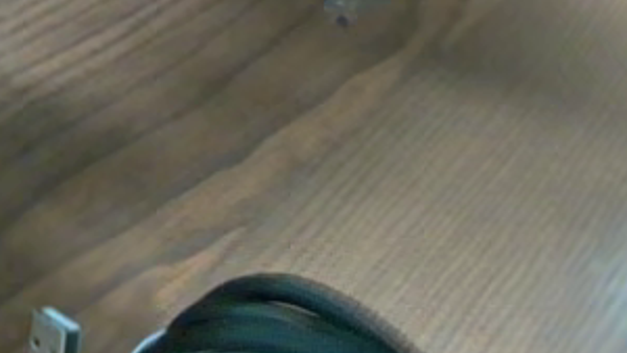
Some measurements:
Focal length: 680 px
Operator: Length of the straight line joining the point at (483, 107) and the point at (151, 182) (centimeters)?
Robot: 16.5 cm
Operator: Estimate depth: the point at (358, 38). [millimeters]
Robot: 301 mm
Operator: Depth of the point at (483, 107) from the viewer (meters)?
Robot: 0.322 m
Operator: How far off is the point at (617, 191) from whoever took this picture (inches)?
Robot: 13.7 in
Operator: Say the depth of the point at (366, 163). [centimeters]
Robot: 28.1 cm
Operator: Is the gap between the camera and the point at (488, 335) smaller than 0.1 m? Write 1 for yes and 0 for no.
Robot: 0
